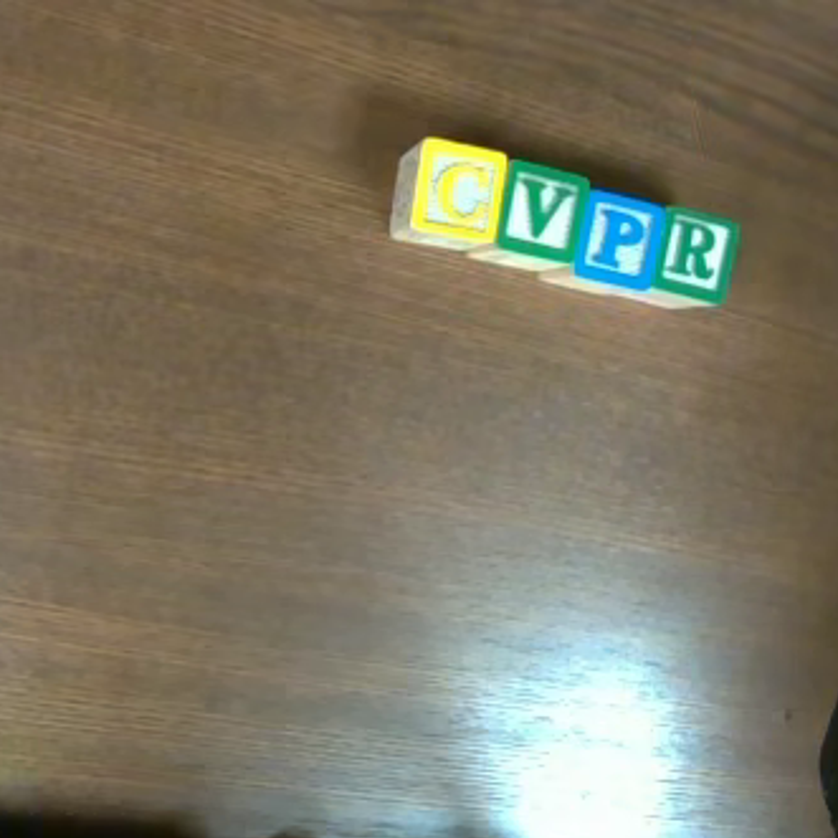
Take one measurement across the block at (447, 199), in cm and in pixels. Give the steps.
Actual size: about 3.4 cm
Endpoints: (441, 247), (456, 142)
Size in the image = sqrt((456 - 441)^2 + (247 - 142)^2) = 106 px
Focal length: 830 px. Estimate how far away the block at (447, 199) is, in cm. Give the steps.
Distance from the camera = focal length * actual size / size in the image = 830 * 3.4 / 106 = 26.6 cm
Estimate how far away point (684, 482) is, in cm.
34.0
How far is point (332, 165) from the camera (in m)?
0.290
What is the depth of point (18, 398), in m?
0.279
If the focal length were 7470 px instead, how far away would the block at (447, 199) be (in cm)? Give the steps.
Distance from the camera = focal length * actual size / size in the image = 7470 * 3.4 / 106 = 239.6 cm
